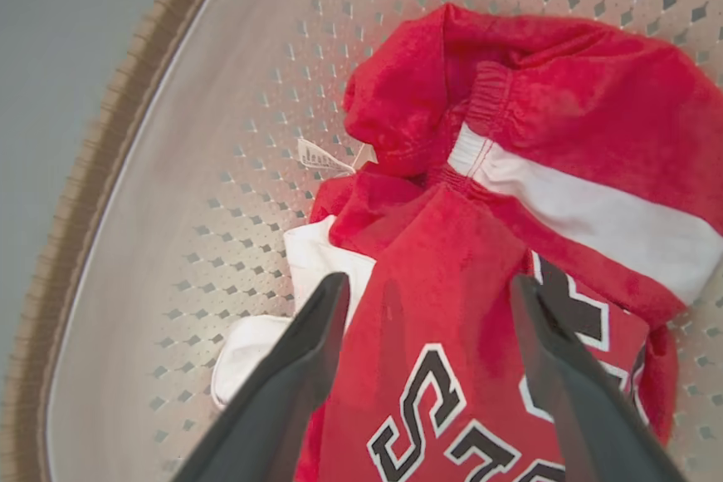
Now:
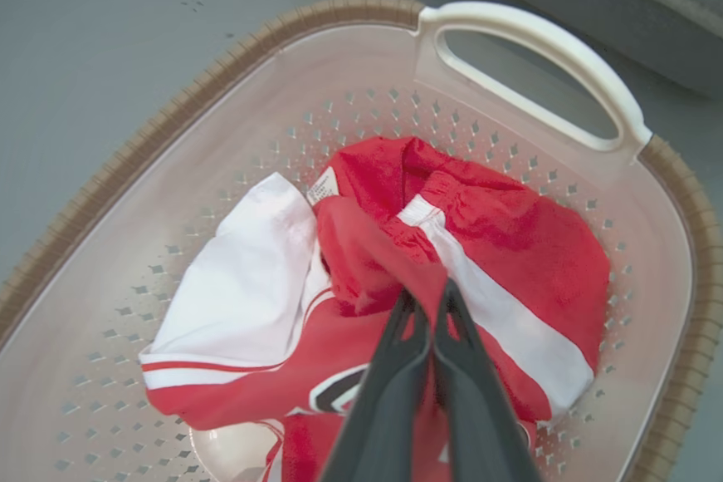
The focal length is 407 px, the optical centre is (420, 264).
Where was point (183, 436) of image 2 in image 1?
hidden
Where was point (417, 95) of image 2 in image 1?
out of view
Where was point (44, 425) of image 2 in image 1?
[127, 442]
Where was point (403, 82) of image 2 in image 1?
out of view
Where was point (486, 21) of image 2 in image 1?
out of view
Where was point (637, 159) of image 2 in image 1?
out of view
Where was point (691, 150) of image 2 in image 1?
out of view
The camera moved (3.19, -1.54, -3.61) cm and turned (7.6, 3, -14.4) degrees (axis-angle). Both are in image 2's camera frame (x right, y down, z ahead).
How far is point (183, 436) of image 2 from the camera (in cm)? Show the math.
Same point in image 1: hidden, so can't triangulate
Depth ≈ 24.2 cm
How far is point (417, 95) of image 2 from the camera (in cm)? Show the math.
Same point in image 1: out of view, so can't triangulate
Depth ≈ 22.3 cm
